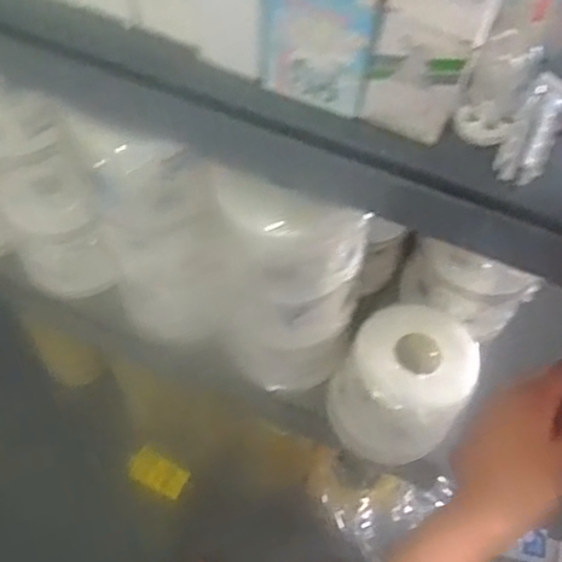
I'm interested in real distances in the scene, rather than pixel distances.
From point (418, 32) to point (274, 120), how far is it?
123 millimetres

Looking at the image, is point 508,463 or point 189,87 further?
point 189,87

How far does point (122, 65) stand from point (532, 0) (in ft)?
0.861

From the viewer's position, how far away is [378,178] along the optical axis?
474 mm

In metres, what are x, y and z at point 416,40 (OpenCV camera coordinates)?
(0.070, -0.124, 0.403)

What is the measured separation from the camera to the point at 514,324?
3.087 feet

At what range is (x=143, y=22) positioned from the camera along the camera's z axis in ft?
1.605

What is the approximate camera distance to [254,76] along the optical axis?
0.481 metres

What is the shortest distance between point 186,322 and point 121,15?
1.431 feet

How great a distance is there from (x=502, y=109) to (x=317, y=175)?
4.80 inches

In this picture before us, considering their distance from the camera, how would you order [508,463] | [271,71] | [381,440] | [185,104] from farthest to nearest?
[381,440], [185,104], [271,71], [508,463]

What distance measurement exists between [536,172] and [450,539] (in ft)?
0.702

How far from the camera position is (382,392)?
790 mm

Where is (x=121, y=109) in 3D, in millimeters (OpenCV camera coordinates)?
(-116, -124, 556)

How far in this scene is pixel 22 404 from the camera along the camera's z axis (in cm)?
148.9

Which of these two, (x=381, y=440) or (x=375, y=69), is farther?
(x=381, y=440)

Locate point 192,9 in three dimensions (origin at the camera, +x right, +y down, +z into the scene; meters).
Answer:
(-0.053, -0.162, 0.464)

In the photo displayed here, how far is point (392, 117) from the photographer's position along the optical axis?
0.463 meters

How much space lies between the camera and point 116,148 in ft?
2.048

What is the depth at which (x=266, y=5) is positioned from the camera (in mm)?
433

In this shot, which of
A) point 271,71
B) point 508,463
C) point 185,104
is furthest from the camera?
point 185,104

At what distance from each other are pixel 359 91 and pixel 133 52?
158 millimetres

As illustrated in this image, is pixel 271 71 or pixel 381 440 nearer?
pixel 271 71
